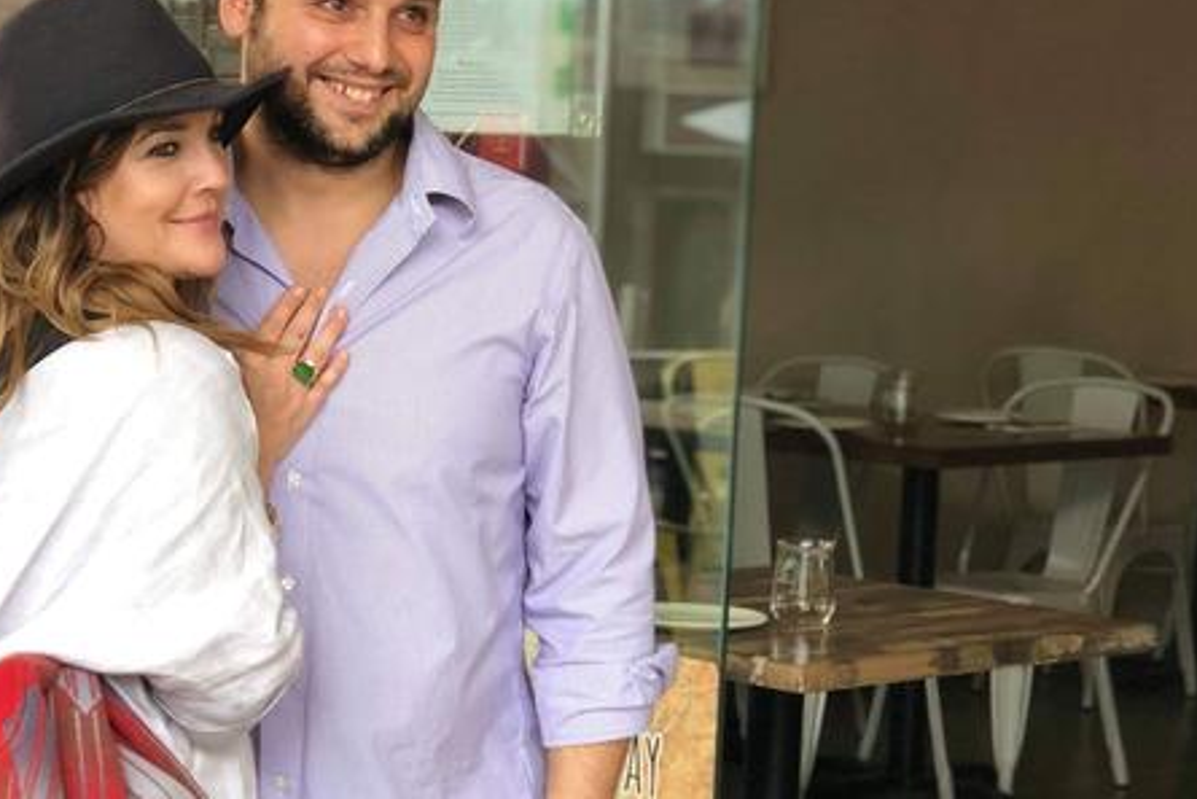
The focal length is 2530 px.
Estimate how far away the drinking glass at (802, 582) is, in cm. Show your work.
Edge pixels: (804, 536), (804, 629)
Actual size ≈ 16.4 cm
Size in the image = 629 - 536 = 93 px
Depth = focal length * actual size / size in the image = 2530 * 16.4 / 93 = 446.2 cm
